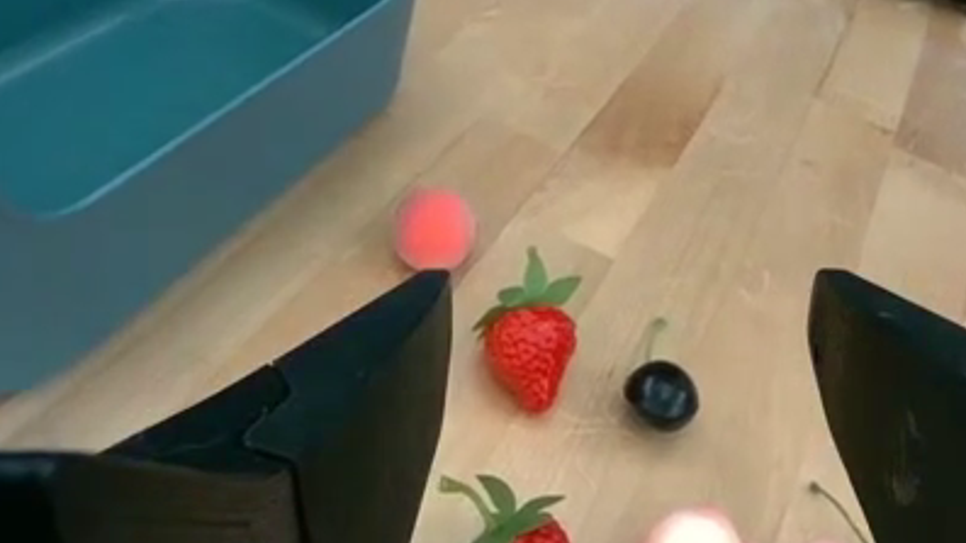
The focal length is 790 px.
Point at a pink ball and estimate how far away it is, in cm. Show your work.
Location: (436, 227)
Edges: (397, 230), (475, 230)
Span in pixels = 475 - 397 = 78 px
Physical span ≈ 3.0 cm
Depth = focal length × physical span / span in pixels = 790 × 3.0 / 78 = 30.4 cm
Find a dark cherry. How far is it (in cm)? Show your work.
Location: (660, 385)
Edges: (638, 370), (687, 420)
Span in pixels = √((687 - 638)² + (420 - 370)²) = 70 px
Physical span ≈ 2.3 cm
Depth = focal length × physical span / span in pixels = 790 × 2.3 / 70 = 26.0 cm
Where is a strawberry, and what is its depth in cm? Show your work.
Location: (524, 327)
Edges: (501, 382), (576, 277)
Span in pixels = √((576 - 501)² + (382 - 277)²) = 129 px
Physical span ≈ 4.7 cm
Depth = focal length × physical span / span in pixels = 790 × 4.7 / 129 = 28.8 cm
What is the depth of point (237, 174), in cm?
28.2
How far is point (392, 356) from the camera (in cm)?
8.3
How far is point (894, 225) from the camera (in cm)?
37.2
